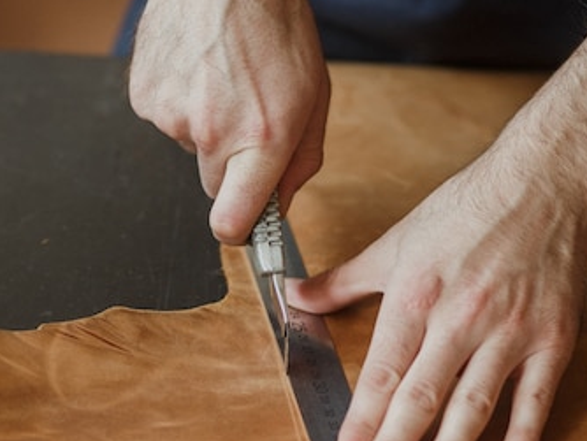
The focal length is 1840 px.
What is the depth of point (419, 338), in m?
0.898
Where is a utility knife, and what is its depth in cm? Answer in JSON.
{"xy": [271, 269], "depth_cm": 92.6}
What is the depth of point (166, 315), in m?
0.934
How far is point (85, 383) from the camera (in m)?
0.882
